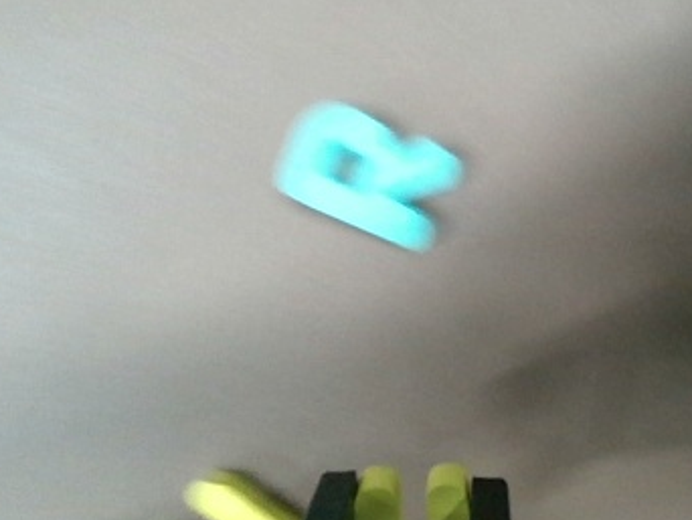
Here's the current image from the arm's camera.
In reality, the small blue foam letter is 1.0 in wide.
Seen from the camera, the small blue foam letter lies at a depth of 7.4 in.
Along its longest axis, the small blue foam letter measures 1.4 in.
